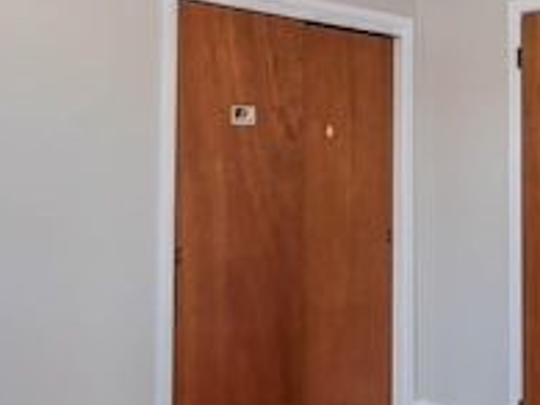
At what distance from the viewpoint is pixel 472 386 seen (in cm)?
359

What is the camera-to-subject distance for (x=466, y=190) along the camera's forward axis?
3.58 metres

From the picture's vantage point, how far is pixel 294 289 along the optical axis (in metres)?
3.53

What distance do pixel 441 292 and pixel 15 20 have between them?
2196 mm

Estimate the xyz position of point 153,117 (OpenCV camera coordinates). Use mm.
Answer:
(-409, -331, 3113)

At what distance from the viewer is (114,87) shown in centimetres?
303

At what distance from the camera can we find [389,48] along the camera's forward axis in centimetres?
380

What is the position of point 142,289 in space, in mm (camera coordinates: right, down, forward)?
(-441, 323, 3123)

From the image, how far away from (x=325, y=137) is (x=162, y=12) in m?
0.94

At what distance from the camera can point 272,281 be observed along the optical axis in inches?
136

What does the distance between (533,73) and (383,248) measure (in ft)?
3.82

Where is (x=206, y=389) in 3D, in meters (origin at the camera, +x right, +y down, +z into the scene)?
(-0.22, 0.75, 3.29)

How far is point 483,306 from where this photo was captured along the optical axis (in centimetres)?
352

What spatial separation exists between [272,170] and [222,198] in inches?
10.6

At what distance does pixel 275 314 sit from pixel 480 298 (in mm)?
956

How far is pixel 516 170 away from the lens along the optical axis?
10.9 ft

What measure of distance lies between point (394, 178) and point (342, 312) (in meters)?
0.71

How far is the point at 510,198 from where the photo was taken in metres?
3.35
